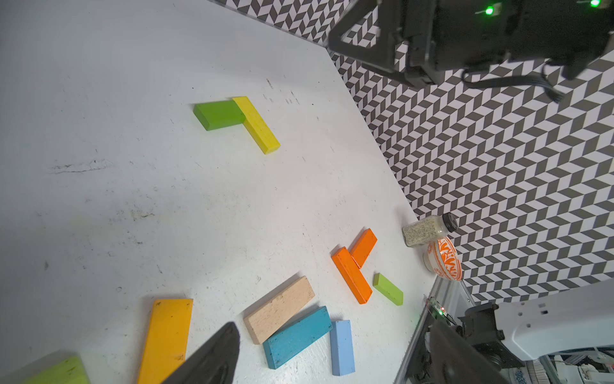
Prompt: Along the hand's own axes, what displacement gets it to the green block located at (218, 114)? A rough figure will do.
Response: Left 15 cm / up 6 cm / forward 26 cm.

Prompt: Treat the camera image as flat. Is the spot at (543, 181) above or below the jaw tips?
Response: Above.

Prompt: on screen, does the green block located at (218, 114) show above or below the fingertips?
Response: Above.

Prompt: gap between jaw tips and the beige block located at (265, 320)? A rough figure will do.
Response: 17 cm.

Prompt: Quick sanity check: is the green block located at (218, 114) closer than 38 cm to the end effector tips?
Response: Yep.

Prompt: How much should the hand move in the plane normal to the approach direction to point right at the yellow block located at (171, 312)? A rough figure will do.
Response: Left 13 cm / down 8 cm.

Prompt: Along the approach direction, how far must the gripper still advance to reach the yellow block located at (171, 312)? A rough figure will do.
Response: 7 cm.

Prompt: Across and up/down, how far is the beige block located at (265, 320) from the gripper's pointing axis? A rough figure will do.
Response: Left 6 cm / down 13 cm.

